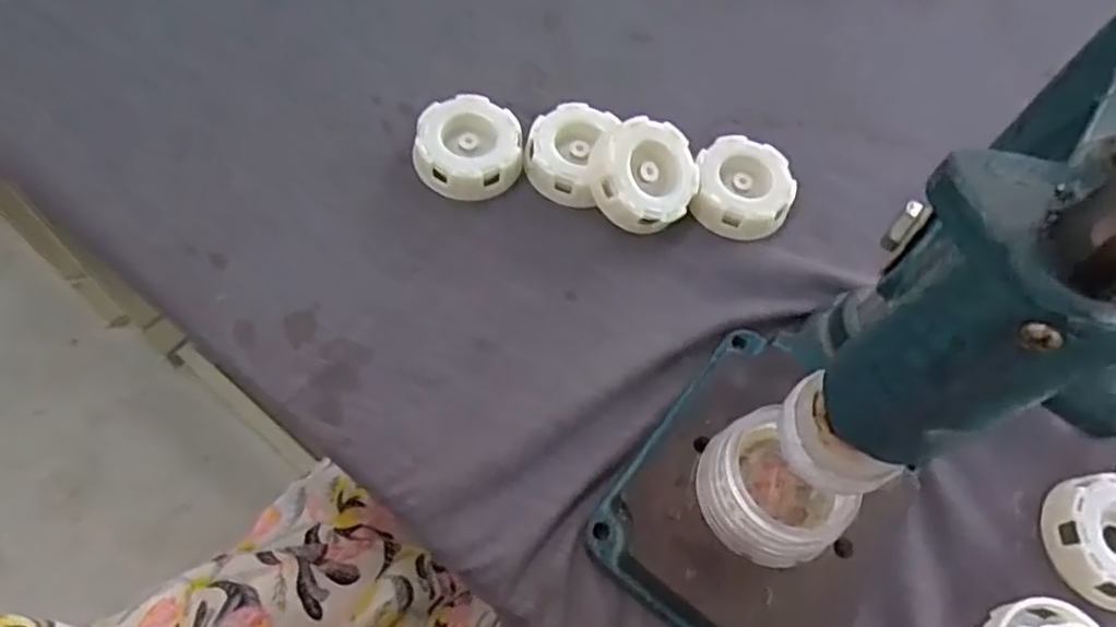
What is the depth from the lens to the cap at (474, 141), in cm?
45.6
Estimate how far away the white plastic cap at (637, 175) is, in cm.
43.8
